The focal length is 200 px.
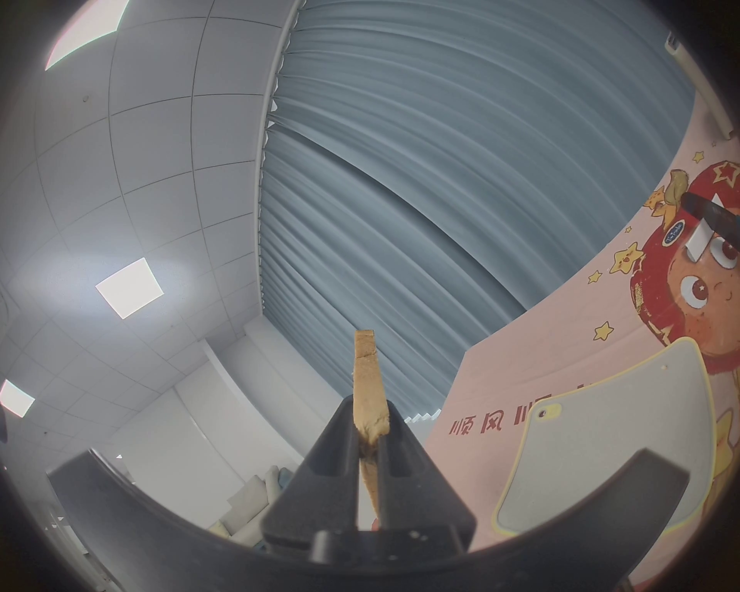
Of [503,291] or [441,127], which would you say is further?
[503,291]

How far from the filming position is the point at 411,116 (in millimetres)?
737

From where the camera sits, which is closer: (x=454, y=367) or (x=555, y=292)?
(x=555, y=292)

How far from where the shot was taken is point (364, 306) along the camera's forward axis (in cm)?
164.3

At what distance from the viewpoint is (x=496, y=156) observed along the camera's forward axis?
25.22 inches

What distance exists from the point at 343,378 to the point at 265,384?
1555mm

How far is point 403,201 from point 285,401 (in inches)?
136.81

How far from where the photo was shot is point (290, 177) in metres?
1.438

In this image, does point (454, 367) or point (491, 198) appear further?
point (454, 367)

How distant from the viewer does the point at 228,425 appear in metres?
2.445

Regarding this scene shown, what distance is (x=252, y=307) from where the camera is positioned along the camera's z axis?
124.57 inches

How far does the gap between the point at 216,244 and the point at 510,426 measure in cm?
256.0

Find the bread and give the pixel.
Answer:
(369, 386)

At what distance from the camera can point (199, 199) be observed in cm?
131.7

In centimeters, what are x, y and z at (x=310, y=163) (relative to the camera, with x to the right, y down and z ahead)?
(-43.0, -95.1, 123.6)

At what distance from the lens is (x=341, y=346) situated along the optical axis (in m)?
2.227

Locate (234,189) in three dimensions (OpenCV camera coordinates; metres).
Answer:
(-1.293, -1.025, 1.545)

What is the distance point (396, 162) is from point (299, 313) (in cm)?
208.9
